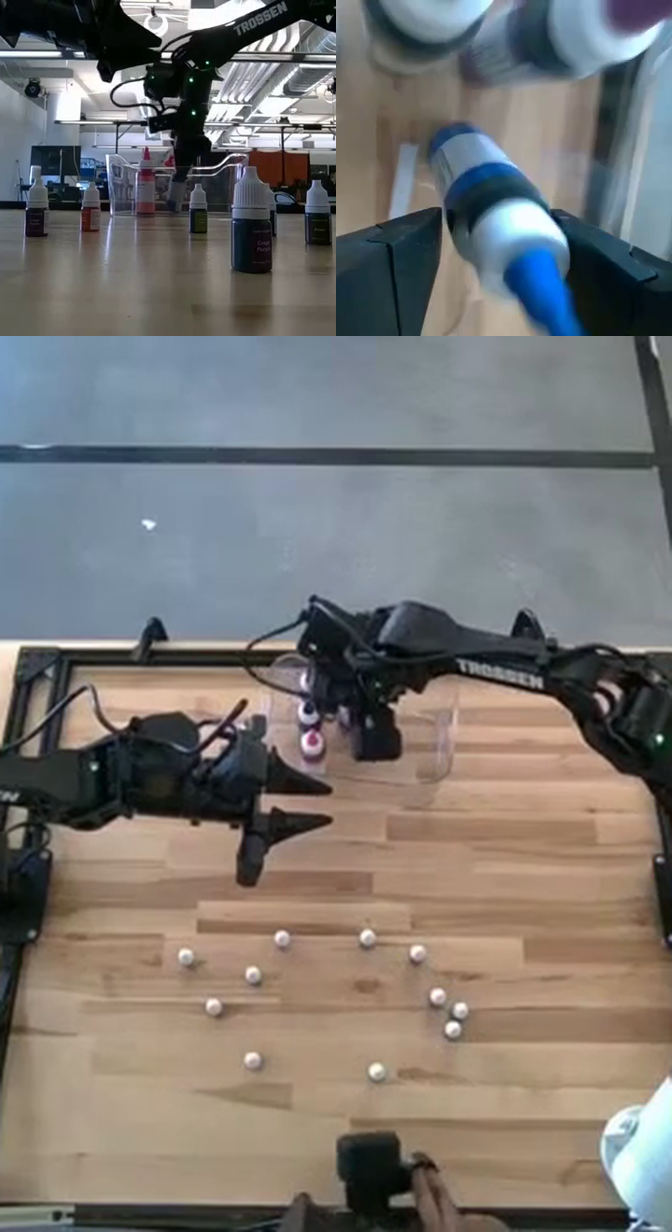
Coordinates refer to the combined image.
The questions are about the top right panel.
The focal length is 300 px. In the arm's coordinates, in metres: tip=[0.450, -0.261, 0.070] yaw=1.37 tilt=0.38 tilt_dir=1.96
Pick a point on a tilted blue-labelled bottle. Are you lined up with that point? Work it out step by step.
Tilted blue-labelled bottle: pixel (484, 210)
Where the gripper would land: (452, 184)
Gap right in the picture: about -0.016 m (measured in the arm's xy plane; from this camera angle, the point appears right of the landing spot)
Gap up in the picture: about 0.011 m (measured in the arm's xy plane; from this camera angle, the point appears below the landing spot)
Picture right, in the arm's axes = (cos(yaw), sin(yaw)) = (cos(1.37), sin(1.37)) = (0.199, 0.980)
Picture up, in the arm's axes = (-sin(yaw), cos(yaw)) = (-0.980, 0.199)
Move = gap right * picture right + gap up * picture up = -0.016 * (0.199, 0.980) + 0.011 * (-0.980, 0.199) = (-0.014, -0.013) m
Goal = tip + move = (0.450, -0.261) + (-0.014, -0.013) = (0.436, -0.274) m
Length of the move = sqrt((-0.014)^2 + (-0.013)^2) = 0.019 m
Lined up (within 0.02 m)? 0.019 < 0.02, so yes
